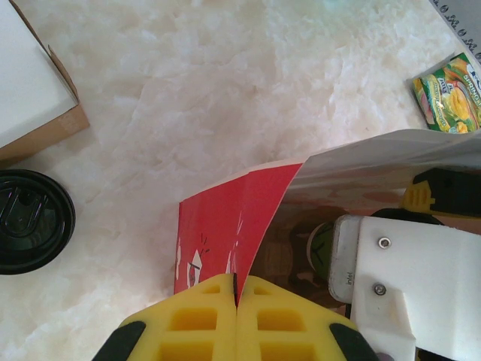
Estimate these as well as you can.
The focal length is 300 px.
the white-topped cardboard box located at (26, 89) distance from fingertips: 11 inches
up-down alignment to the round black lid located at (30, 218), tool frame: down 3 inches
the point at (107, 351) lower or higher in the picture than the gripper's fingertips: lower
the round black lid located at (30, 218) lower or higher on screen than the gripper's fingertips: higher
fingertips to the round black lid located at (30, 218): 10 inches
